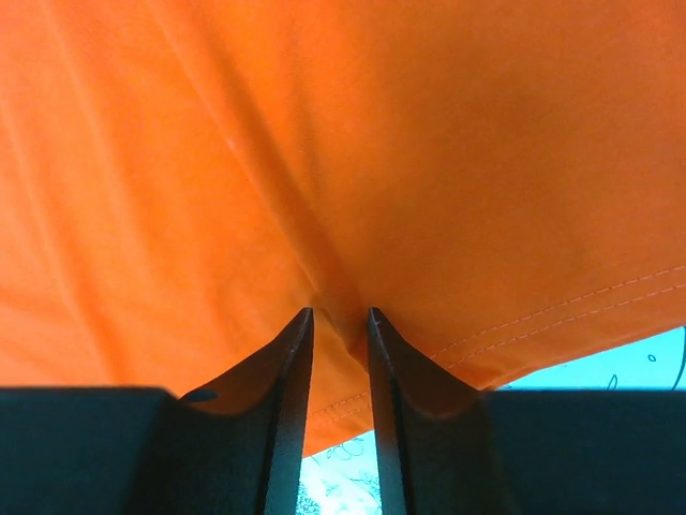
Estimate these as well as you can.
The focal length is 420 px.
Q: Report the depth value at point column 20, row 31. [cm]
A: 14.0 cm
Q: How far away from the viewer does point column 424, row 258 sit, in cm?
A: 13.6 cm
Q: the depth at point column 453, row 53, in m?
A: 0.107 m
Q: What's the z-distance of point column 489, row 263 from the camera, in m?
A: 0.132 m
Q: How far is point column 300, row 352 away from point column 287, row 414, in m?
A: 0.023 m
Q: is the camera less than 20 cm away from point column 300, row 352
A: Yes
